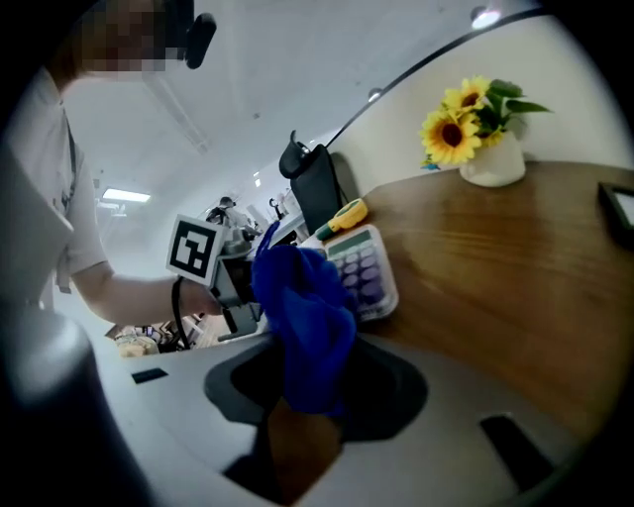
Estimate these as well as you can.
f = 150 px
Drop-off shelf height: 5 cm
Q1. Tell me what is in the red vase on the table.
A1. The vase is white, and it holds yellow flowers.

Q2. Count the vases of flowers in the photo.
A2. There is one vase of flowers.

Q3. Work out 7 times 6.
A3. 42

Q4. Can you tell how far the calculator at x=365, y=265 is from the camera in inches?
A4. 6 inches.

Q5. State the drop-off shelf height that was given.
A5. 5 cm

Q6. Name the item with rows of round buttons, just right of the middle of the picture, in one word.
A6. Calculator

